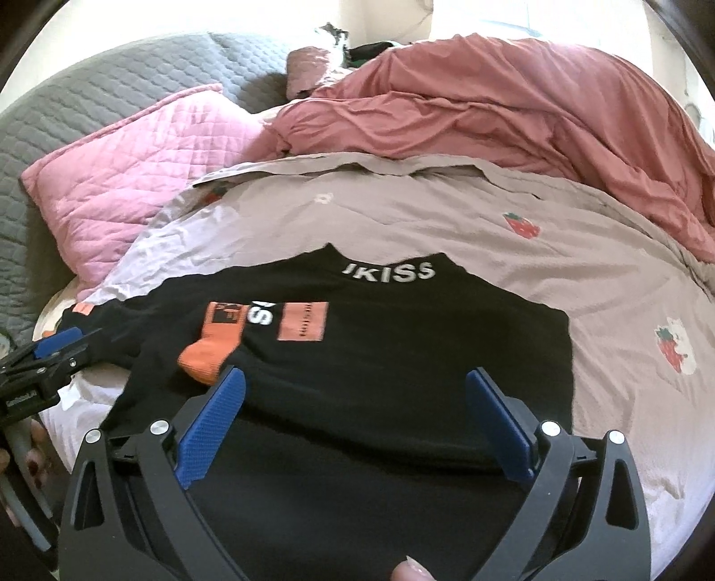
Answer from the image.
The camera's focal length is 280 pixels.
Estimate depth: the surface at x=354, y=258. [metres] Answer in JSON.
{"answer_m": 0.325}
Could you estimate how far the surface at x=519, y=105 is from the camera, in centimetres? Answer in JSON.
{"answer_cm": 36.9}
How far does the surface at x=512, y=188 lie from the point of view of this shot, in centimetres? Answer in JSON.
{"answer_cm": 40.8}
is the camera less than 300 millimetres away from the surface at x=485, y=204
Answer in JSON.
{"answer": false}
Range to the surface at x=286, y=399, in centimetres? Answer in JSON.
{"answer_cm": 18.1}
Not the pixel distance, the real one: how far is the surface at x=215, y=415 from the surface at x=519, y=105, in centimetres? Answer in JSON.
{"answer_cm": 62.7}
